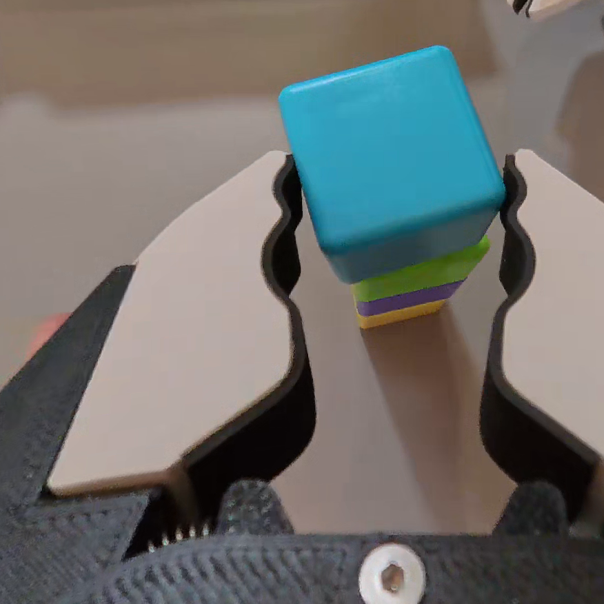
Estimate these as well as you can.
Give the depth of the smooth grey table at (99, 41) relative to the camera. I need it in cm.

about 32.3 centimeters

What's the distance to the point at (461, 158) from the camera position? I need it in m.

about 0.112 meters

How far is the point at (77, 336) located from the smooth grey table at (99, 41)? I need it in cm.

about 29.3 centimeters

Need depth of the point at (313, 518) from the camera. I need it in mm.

about 271 millimeters

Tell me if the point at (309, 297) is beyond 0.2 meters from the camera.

yes

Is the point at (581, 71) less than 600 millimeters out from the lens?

yes

